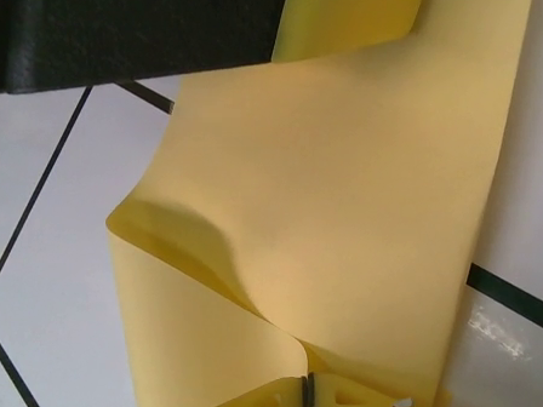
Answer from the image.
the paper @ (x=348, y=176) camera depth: 0.102m
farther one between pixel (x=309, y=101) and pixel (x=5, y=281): pixel (x=5, y=281)
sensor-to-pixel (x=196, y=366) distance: 0.112m
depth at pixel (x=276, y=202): 0.112m
